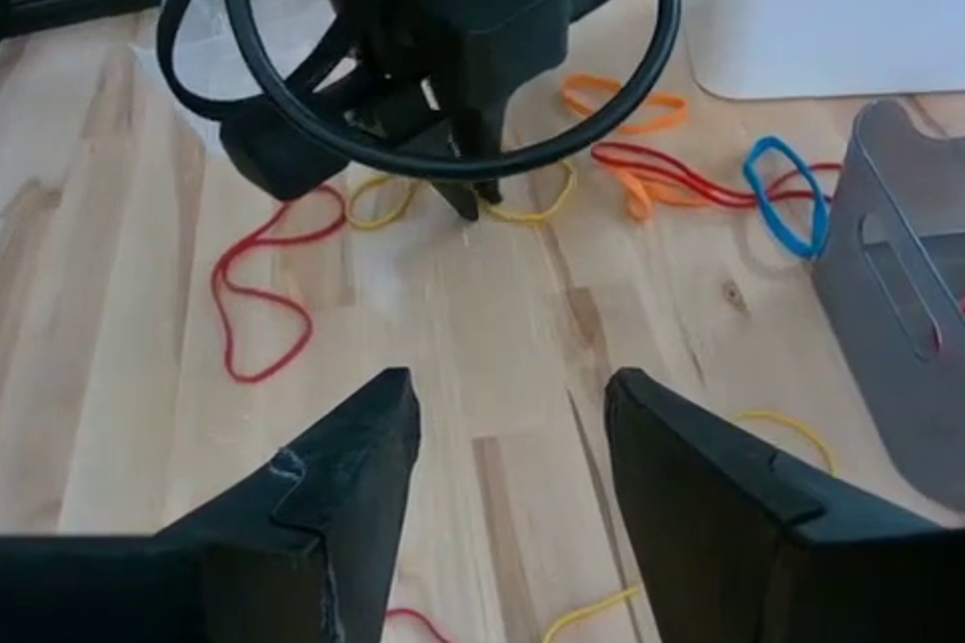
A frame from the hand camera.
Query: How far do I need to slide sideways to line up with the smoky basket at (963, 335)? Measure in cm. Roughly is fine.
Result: Right 14 centimeters
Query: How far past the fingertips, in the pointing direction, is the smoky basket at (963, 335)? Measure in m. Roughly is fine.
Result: 0.08 meters
